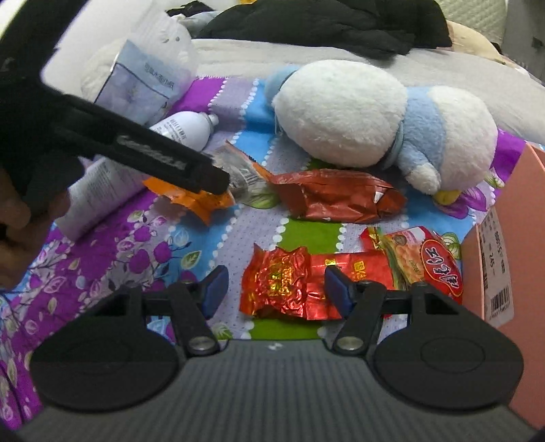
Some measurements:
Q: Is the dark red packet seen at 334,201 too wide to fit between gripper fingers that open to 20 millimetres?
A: Yes
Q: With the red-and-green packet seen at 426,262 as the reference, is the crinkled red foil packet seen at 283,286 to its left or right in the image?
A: Left
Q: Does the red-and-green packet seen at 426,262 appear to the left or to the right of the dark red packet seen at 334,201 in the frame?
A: Right
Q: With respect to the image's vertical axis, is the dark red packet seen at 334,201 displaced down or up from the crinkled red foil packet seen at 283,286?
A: Up
